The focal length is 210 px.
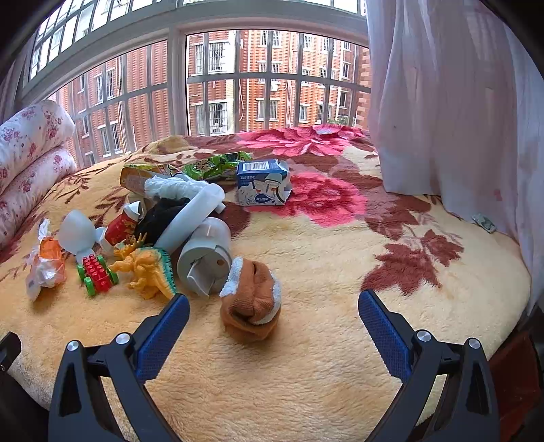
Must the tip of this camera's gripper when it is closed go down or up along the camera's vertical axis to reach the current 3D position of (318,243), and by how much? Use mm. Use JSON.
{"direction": "up", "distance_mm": 27}

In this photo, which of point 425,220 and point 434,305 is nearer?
point 434,305

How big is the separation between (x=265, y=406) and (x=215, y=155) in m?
0.506

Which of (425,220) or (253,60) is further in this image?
(253,60)

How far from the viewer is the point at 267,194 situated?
302 millimetres

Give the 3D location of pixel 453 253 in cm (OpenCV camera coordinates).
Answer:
(25.6, 2.5, 21.7)

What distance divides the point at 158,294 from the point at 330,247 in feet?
0.628

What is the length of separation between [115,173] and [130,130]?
0.348 metres

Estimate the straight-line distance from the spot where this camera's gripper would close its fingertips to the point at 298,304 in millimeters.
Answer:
44

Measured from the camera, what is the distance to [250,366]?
115 millimetres

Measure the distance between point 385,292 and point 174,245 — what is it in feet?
0.663

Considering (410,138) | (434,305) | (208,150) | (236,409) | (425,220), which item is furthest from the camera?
(208,150)

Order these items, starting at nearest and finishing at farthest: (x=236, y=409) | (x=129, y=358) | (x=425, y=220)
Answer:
1. (x=129, y=358)
2. (x=236, y=409)
3. (x=425, y=220)

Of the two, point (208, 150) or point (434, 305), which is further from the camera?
point (208, 150)

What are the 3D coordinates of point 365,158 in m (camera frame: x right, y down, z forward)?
(0.242, -0.205, 0.492)

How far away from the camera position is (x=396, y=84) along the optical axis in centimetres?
30.2

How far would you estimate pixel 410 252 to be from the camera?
219mm

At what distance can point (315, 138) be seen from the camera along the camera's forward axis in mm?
580

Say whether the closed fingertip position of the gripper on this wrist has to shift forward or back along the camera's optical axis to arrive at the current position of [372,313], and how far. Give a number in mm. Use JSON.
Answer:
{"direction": "back", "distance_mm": 36}

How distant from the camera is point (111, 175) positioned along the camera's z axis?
404 millimetres

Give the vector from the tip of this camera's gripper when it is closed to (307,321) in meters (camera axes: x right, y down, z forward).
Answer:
(0.024, 0.028, 0.018)

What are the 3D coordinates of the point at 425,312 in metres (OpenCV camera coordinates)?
(0.132, 0.067, 0.138)

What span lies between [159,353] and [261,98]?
774mm

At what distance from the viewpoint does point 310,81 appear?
0.594 meters

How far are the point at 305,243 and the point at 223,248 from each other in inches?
4.32

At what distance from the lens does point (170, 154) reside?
491mm

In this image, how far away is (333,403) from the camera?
9.2 cm
